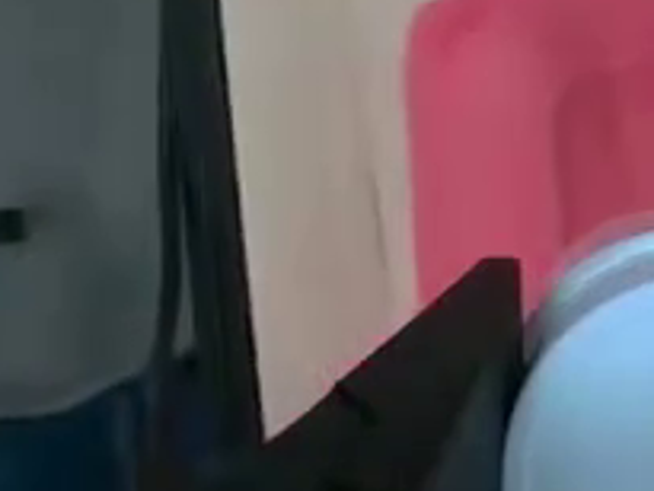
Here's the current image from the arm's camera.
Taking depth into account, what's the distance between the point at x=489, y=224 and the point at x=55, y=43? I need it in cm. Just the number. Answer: 132.0
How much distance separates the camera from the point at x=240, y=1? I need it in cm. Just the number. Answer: 36.5
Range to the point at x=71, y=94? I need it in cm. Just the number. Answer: 149.7
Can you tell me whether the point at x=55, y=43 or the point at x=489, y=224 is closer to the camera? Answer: point at x=489, y=224
